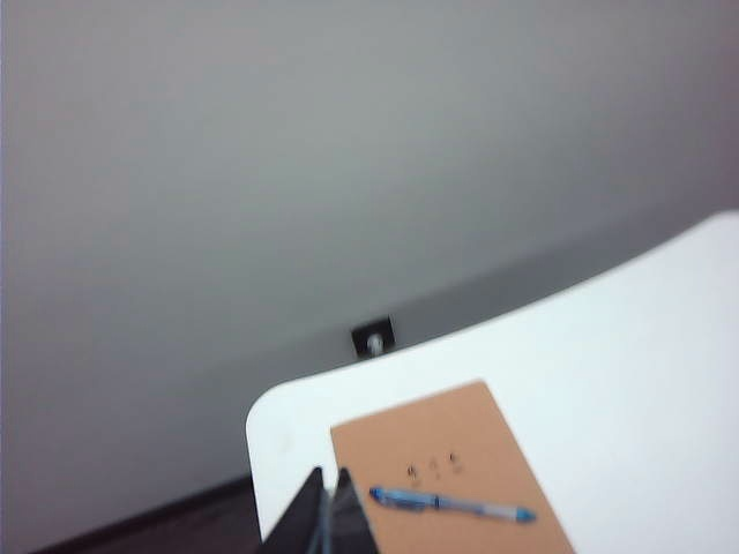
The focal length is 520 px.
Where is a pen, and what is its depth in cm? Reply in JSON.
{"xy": [401, 499], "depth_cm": 49.2}
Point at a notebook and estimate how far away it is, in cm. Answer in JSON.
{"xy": [447, 443], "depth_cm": 53.7}
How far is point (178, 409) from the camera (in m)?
1.068
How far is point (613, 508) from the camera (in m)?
0.463
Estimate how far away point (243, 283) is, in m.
0.916
